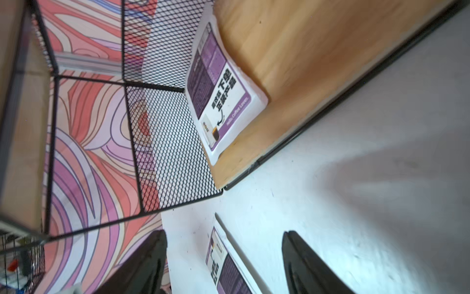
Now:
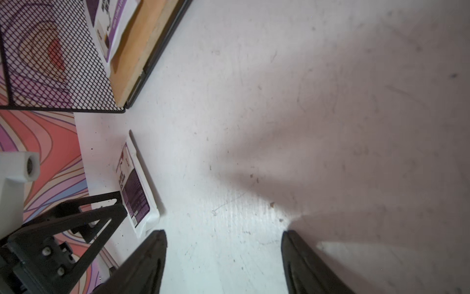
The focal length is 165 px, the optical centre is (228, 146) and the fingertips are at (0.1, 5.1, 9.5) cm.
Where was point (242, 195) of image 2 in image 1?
out of view
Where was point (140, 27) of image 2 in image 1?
[262, 125]
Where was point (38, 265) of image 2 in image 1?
out of view
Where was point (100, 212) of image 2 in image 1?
out of view
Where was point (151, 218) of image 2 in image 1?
out of view
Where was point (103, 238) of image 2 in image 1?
out of view
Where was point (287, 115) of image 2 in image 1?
out of view
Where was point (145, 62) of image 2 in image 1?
[261, 156]
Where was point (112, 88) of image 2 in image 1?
[213, 176]
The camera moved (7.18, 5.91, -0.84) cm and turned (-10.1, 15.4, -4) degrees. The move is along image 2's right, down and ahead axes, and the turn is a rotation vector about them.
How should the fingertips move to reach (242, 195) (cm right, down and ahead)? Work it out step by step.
In image 1: out of view, so can't triangulate
Depth by eye ~ 11.7 cm
Right of the camera ~ 1.0 cm
Down from the camera ~ 3.2 cm
Offset = (right, down, depth) - fingertips = (1.0, 3.2, 11.7) - (0.1, 5.1, 9.5) = (0.9, -1.9, 2.2) cm
Between the fingers? no
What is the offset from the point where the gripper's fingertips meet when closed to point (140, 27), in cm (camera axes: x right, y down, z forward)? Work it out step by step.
In image 1: (262, 125)
Lens distortion: small
Corrected for the turn = (262, 125) rotated by (10.1, -15.4, 4) degrees = (220, 96)
Disparity in x = 220 - 140 = 80 px
Pixels from centre = 220 - 228 = -8 px
Depth = (focal length * move right - pixels from centre * move ahead) / disparity = (165 * 7.18 - (-8) * (-0.84)) / 80 = (1184.7 - 6.72) / 80 = 1177.98 / 80 = 14.7 cm
Right of the camera ~ -7.9 cm
Down from the camera ~ -10.0 cm
Offset = (right, down, depth) - fingertips = (-7.9, -10.0, 14.7) - (0.1, 5.1, 9.5) = (-8.0, -15.1, 5.2) cm
Between the fingers? no
